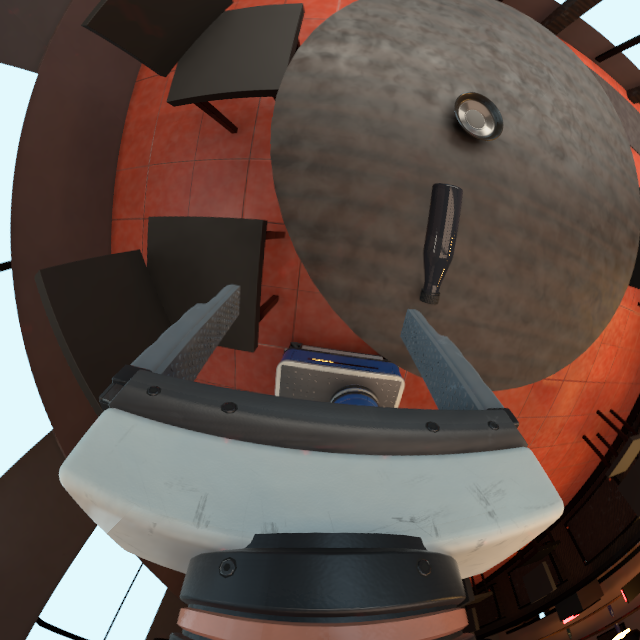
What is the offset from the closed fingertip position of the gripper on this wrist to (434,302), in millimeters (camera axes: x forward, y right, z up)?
(224, 189, 23)

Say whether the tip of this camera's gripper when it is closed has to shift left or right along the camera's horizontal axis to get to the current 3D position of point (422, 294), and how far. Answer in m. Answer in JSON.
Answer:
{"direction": "right", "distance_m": 0.170}

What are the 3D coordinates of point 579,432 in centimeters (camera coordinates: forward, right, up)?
(143.3, 217.9, -94.5)

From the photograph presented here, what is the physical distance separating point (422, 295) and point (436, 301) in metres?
0.03

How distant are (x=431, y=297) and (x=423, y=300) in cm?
1.5

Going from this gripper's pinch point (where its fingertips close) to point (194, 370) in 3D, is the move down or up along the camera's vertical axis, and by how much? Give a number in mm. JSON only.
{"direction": "down", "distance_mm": 32}

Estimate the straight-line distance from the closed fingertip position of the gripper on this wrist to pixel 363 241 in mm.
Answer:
276

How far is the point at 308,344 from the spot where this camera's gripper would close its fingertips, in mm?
1153

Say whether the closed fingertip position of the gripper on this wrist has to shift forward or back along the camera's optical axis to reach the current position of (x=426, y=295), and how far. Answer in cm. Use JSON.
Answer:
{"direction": "forward", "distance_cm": 22.4}

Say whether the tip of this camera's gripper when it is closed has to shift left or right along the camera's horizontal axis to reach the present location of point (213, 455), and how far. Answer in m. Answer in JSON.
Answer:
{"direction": "left", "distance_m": 0.026}

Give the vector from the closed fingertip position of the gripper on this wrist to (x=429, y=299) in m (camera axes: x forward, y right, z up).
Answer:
(0.223, 0.179, 0.027)

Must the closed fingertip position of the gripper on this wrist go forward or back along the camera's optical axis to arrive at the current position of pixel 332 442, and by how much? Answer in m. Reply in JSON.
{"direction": "back", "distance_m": 0.144}

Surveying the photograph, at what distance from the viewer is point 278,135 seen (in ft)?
1.30

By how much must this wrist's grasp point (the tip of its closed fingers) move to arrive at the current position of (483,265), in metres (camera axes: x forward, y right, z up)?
(0.227, 0.297, 0.093)

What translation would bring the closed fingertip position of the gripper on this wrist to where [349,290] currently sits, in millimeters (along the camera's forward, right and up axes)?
(263, 49, 44)

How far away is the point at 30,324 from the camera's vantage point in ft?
2.49

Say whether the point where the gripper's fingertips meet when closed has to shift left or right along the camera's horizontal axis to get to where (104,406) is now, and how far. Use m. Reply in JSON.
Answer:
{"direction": "left", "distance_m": 0.076}

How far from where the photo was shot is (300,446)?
61 mm

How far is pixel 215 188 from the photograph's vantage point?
114.8cm
